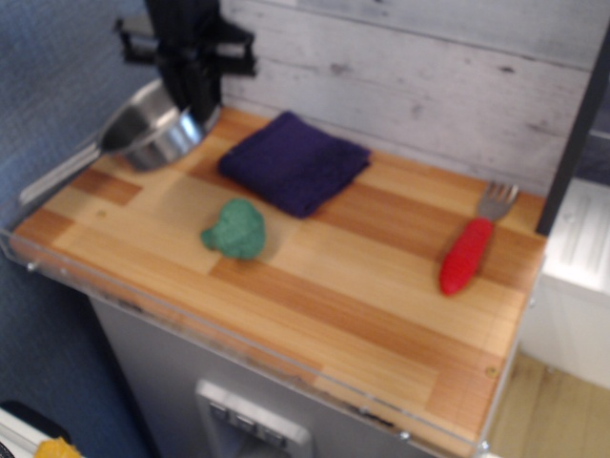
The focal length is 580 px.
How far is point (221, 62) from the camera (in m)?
0.384
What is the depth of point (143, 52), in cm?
40.1
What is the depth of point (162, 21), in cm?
36.5
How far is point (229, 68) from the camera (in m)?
0.385
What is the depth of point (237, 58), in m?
0.384
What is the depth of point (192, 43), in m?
0.371
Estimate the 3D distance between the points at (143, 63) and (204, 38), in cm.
6.2
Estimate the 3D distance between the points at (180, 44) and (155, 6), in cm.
2.7
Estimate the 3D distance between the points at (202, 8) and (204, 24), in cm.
1.0
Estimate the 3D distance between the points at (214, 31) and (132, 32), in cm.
5.7
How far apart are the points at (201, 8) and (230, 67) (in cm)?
4.0
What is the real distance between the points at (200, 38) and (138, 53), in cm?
5.7
